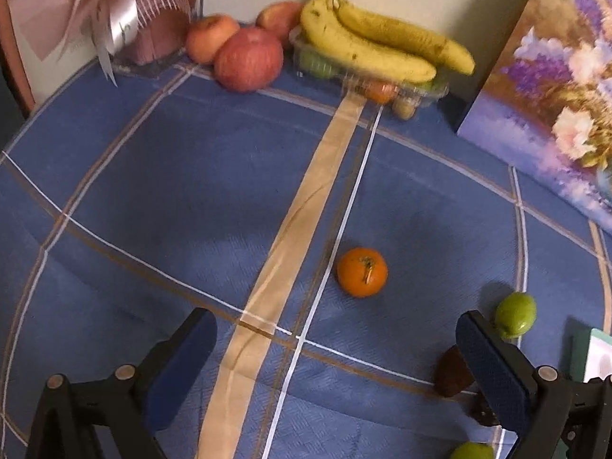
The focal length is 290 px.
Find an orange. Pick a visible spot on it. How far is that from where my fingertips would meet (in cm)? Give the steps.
Where the fingertips would meet: at (333, 300), depth ≈ 13.1 cm
Orange: at (362, 272), depth ≈ 19.5 cm
Forward = object depth - fingertip depth = 19.5 - 13.1 = 6.4 cm
Right of the fingertips ≈ 2.0 cm
Down from the fingertips ≈ -0.3 cm
Straight-line distance = √(forward² + right² + down²) = √(6.4² + 2.0² + (-0.3)²) = 6.7 cm
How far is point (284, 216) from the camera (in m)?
0.23
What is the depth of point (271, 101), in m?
0.29
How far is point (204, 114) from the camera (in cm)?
26.1
